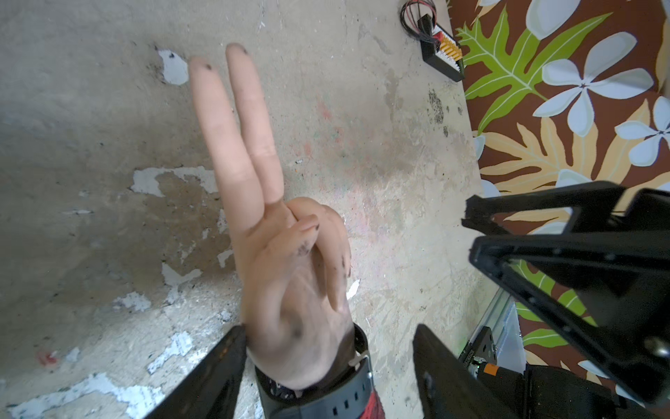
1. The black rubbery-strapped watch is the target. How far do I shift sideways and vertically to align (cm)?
right by 0.4, down by 5.2
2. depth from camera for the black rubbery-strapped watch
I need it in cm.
12.1
